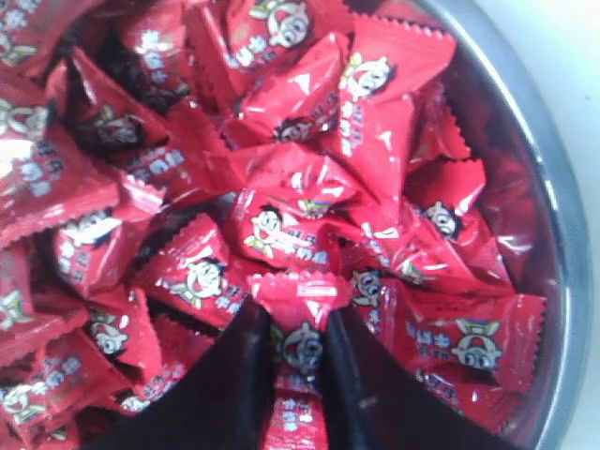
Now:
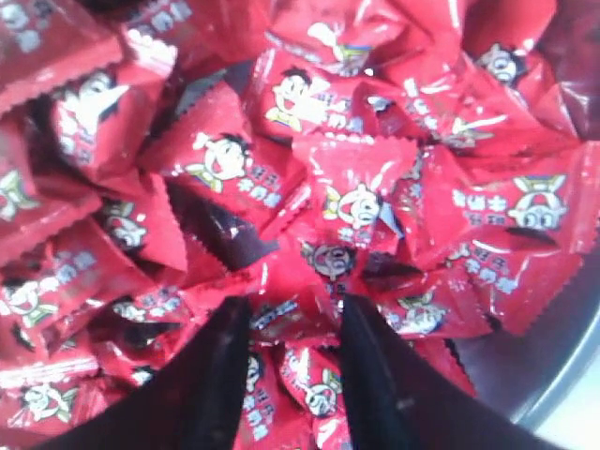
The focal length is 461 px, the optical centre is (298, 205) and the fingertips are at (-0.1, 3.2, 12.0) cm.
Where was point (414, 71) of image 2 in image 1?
[369, 219]
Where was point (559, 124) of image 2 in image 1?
[495, 273]
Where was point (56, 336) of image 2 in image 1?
[42, 431]
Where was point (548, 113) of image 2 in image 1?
[486, 263]
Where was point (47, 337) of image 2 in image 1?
[33, 432]
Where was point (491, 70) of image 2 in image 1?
[435, 223]
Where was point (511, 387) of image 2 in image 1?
out of view
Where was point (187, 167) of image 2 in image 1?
[171, 286]
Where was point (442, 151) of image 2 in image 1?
[396, 285]
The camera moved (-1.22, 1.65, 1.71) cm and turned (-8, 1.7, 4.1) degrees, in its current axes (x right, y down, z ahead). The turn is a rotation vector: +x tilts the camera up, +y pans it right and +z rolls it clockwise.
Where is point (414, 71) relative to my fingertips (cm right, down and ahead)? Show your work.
In image 1: (369, 219)
Lens distortion: small
Without the rotation = (369, 219) rotated by (8, -1.7, -4.1) degrees = (354, 150)
Parallax in y = 150 - 71 = 79 px
Pixels from centre = 150 - 205 = -55 px
Depth = (focal length * move down - pixels from centre * move ahead) / parallax = (461 * 1.65 - (-55) * 1.71) / 79 = (760.65 - (-94.05)) / 79 = 854.7 / 79 = 10.8 cm
Right of the camera = (x - centre x) * depth / focal length = (414 - 298) * 10.8 / 461 = 2.7 cm
Down from the camera = (y - centre y) * depth / focal length = (71 - 205) * 10.8 / 461 = -3.1 cm
From the fingertips = (right, down, depth) - fingertips = (2.7, -3.1, 10.8) - (-0.1, 3.2, 12.0) = (2.8, -6.3, -1.2) cm
Between the fingers? no
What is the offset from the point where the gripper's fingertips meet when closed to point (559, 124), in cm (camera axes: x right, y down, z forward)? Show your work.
In image 1: (495, 273)
Lens distortion: small
Without the rotation = (495, 273) rotated by (8, -1.7, -4.1) degrees = (479, 194)
Parallax in x = 479 - 559 = -80 px
Pixels from centre = 479 - 298 = 181 px
Depth = (focal length * move right - pixels from centre * move ahead) / parallax = (461 * (-1.22) - 181 * 1.71) / (-80) = (-562.42 - 309.51) / (-80) = -871.93 / (-80) = 10.9 cm
Right of the camera = (x - centre x) * depth / focal length = (559 - 298) * 10.9 / 461 = 6.2 cm
Down from the camera = (y - centre y) * depth / focal length = (124 - 205) * 10.9 / 461 = -1.9 cm
From the fingertips = (right, down, depth) - fingertips = (6.2, -1.9, 10.9) - (-0.1, 3.2, 12.0) = (6.3, -5.1, -1.1) cm
Between the fingers? no
